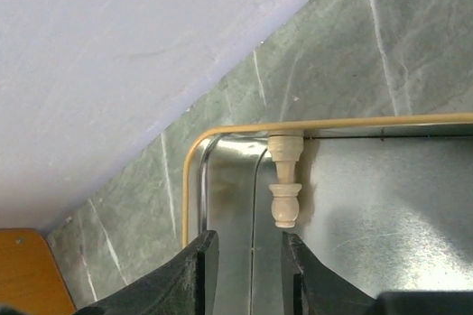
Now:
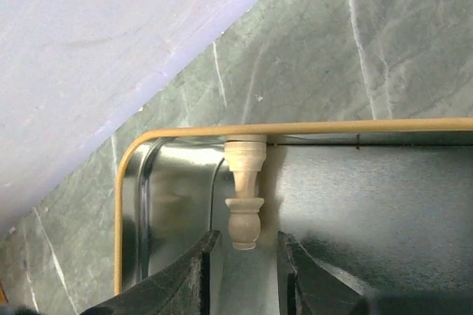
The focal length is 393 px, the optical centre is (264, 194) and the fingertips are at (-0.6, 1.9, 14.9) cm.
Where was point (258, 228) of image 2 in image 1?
[297, 209]
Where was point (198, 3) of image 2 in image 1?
[241, 17]
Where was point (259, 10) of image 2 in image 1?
[294, 23]
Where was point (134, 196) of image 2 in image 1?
[196, 183]
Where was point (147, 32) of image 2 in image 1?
[197, 44]
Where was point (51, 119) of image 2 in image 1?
[111, 120]
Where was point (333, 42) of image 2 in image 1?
[360, 50]
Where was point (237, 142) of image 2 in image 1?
[279, 136]
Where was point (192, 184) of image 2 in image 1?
[239, 173]
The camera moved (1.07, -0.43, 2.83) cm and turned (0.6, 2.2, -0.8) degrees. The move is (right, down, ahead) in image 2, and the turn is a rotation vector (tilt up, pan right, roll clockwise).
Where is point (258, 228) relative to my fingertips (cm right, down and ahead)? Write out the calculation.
Match in image 1: (297, 209)
Lens distortion: small
With the camera's turn undone = (297, 209) rotated by (-0.6, -2.2, 0.8) degrees = (282, 213)
Parallax in x = 282 − 258 = 24 px
Pixels from centre = 282 − 264 = 18 px
Depth = (focal length × move right − pixels from centre × move ahead) / parallax = (393 × 1.07 − 18 × 2.83) / 24 = (420.51 − 50.94) / 24 = 369.57 / 24 = 15.4 cm
Right of the camera = (x − centre x) × depth / focal length = (258 − 264) × 15.4 / 393 = -0.2 cm
Down from the camera = (y − centre y) × depth / focal length = (228 − 194) × 15.4 / 393 = 1.3 cm
Offset = (right, down, depth) − fingertips = (-0.2, 1.3, 15.4) − (-0.6, 1.9, 14.9) = (0.4, -0.6, 0.5) cm
Is that point where the fingertips would close? maybe
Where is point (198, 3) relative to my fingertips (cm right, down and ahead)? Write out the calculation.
Match in image 1: (241, 17)
Lens distortion: small
With the camera's turn undone = (241, 17) rotated by (-0.6, -2.2, 0.8) degrees = (228, 21)
Parallax in x = 228 − 198 = 30 px
Pixels from centre = 228 − 264 = -36 px
Depth = (focal length × move right − pixels from centre × move ahead) / parallax = (393 × 1.07 − (-36) × 2.83) / 30 = (420.51 − (-101.88)) / 30 = 522.39 / 30 = 17.4 cm
Right of the camera ≈ -3.0 cm
Down from the camera ≈ -8.6 cm
Offset = (right, down, depth) − fingertips = (-3.0, -8.6, 17.4) − (-0.6, 1.9, 14.9) = (-2.4, -10.5, 2.5) cm
Is that point where the fingertips would close? no
